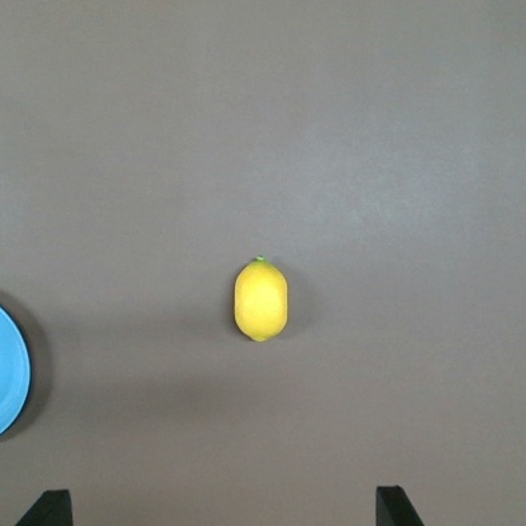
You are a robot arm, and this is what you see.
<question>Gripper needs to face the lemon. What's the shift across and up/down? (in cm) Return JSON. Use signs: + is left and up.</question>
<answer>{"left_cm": -1.6, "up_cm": 3.9}</answer>
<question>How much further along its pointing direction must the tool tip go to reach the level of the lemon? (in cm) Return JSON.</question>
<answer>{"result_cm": 39.1}</answer>
